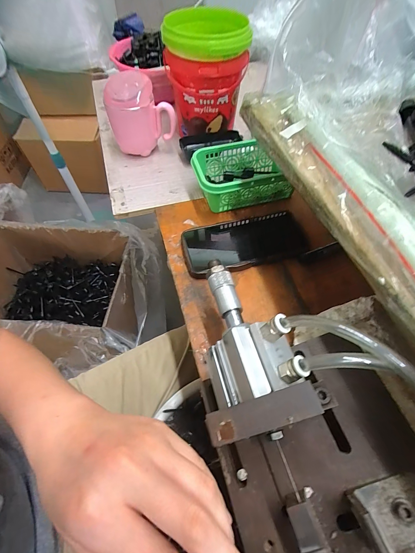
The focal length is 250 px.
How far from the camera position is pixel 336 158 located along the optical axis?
21.4 centimetres

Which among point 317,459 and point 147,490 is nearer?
point 147,490

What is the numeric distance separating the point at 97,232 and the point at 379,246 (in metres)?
0.716

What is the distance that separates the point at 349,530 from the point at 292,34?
0.379 metres

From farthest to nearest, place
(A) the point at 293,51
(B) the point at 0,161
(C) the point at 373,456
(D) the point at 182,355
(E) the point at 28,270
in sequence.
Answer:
(B) the point at 0,161, (E) the point at 28,270, (D) the point at 182,355, (A) the point at 293,51, (C) the point at 373,456

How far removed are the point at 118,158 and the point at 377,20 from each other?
1.298 feet

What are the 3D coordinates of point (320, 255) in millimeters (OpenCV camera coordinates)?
(150, -25, 334)

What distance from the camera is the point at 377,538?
0.122 m

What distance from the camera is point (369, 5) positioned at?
21.3cm

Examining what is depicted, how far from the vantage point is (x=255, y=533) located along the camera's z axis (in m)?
0.172

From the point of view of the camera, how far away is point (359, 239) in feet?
0.587

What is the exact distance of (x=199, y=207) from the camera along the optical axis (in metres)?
0.400

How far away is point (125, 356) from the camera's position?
436mm

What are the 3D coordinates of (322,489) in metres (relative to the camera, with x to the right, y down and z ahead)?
(0.085, 0.158, 0.173)

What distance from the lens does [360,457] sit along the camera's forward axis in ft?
0.579

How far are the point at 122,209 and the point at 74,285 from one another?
1.607 ft

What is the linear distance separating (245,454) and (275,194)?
34.2 centimetres

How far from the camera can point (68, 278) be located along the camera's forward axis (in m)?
0.792

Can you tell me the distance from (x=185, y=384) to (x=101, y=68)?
147.8 centimetres

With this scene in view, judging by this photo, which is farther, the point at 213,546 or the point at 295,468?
the point at 295,468

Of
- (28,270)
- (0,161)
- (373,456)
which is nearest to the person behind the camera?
(373,456)

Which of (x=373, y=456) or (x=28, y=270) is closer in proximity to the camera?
(x=373, y=456)

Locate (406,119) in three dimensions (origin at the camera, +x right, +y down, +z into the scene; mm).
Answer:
(196, -153, 258)
